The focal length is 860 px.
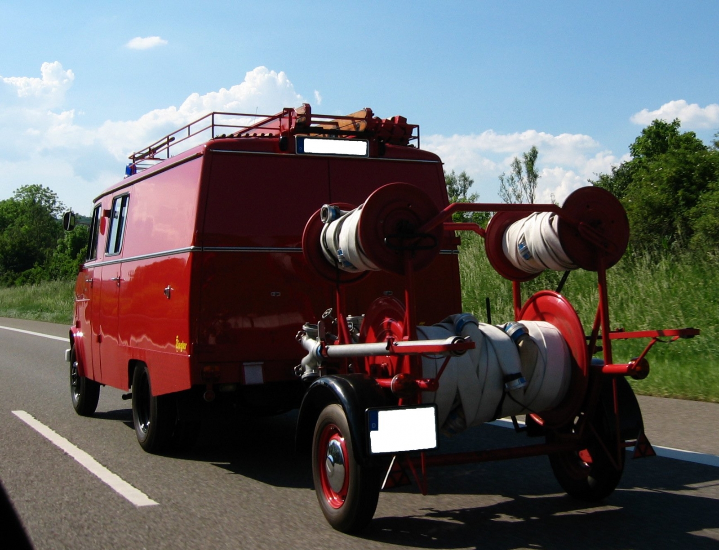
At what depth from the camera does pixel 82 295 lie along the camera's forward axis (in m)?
9.95

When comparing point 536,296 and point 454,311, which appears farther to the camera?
point 454,311

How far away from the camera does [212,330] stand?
6.56 m

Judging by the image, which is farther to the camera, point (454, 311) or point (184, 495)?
point (454, 311)

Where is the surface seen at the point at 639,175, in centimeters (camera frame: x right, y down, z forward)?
(665, -236, 2055)

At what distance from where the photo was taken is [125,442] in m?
8.06

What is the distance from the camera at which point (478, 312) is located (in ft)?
58.1

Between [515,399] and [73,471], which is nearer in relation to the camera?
[515,399]

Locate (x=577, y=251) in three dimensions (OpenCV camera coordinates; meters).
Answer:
(1.32, -0.14, 5.21)

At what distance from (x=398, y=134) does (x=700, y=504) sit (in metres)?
3.87

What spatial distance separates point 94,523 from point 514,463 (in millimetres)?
3247

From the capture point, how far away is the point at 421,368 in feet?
16.4

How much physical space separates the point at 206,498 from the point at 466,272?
13.6 m

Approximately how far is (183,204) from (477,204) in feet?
9.50

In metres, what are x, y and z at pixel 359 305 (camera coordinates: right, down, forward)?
(0.00, 0.24, 6.97)

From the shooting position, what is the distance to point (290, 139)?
698 cm

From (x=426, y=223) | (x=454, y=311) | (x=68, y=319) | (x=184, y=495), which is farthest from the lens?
(x=68, y=319)

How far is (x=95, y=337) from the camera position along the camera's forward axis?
9234mm

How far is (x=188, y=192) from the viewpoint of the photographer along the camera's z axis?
685 cm

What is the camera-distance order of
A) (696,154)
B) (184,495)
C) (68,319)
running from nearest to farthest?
1. (184,495)
2. (696,154)
3. (68,319)

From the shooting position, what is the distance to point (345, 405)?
16.1 feet

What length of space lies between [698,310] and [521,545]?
8.96 meters

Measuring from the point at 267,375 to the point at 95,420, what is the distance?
145 inches
